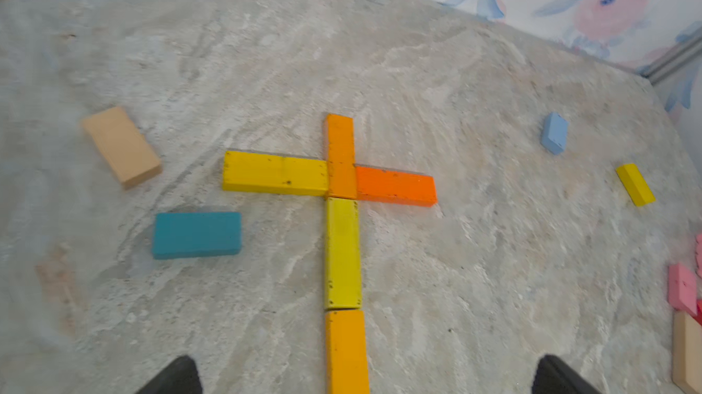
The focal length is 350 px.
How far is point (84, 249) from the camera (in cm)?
24.2
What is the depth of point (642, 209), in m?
0.522
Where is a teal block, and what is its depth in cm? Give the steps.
Pixel: (195, 235)
Edge pixels: (196, 212), (197, 256)
Apparent size = √((197 - 196)² + (256 - 212)²) = 44 px
True size ≈ 3.1 cm
Depth = focal length × true size / apparent size = 350 × 3.1 / 44 = 24.7 cm
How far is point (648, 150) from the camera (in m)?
0.603
